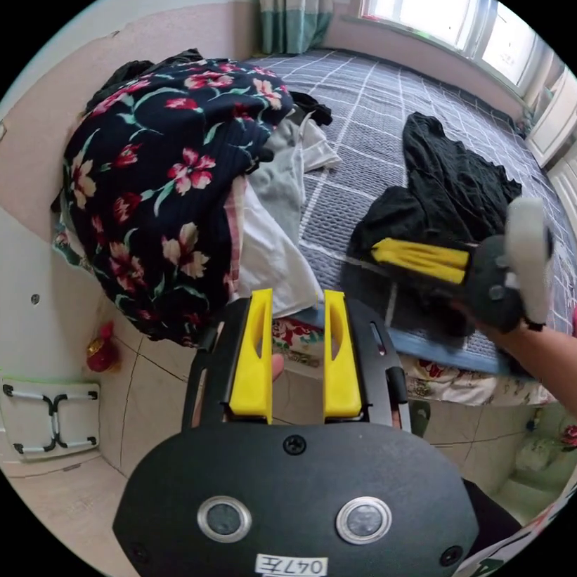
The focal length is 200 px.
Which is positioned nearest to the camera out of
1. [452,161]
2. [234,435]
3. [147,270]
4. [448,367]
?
[234,435]

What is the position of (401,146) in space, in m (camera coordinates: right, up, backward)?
(0.322, 0.415, -0.426)

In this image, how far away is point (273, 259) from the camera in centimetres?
27.8

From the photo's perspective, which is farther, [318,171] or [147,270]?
[318,171]

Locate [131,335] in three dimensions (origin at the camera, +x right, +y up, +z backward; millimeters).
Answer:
(-831, -242, -835)

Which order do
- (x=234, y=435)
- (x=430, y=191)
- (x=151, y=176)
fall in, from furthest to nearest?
(x=430, y=191) > (x=151, y=176) > (x=234, y=435)

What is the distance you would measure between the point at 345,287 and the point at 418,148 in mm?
471

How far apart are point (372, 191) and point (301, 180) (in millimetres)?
156

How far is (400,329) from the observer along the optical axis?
0.282 meters

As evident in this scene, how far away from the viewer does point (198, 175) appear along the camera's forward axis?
211 mm

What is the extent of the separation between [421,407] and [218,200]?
976 mm

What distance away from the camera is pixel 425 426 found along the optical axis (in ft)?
1.964

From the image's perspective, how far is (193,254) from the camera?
23.2 cm

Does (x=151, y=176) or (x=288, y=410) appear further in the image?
(x=288, y=410)

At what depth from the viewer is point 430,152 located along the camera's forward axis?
0.375 metres

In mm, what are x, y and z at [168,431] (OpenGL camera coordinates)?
(-590, -679, -696)

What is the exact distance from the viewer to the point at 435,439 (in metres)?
0.610

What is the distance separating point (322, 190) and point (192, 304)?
31.8 cm

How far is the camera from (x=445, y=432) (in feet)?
2.012

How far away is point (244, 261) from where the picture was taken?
27.7 cm

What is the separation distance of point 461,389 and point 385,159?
0.559 m

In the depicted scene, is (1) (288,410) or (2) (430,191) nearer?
(2) (430,191)

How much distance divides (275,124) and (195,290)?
33.9cm
